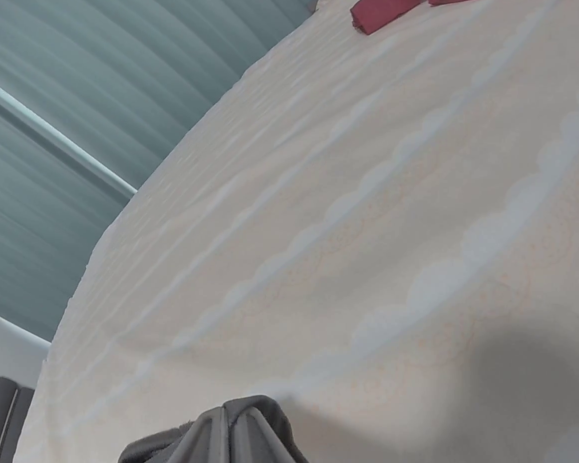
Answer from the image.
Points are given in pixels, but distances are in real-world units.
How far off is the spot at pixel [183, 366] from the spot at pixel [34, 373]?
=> Somewhere around 2.240 meters.
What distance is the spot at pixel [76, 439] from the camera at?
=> Close to 0.155 meters.
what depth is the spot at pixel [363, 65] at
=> Its depth is about 0.279 meters.
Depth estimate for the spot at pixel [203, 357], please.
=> Close to 0.143 meters.
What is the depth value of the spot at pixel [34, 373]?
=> Its depth is about 1.124 meters.
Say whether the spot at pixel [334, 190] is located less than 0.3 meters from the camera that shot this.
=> Yes.
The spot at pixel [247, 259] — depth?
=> 0.183 meters, roughly.
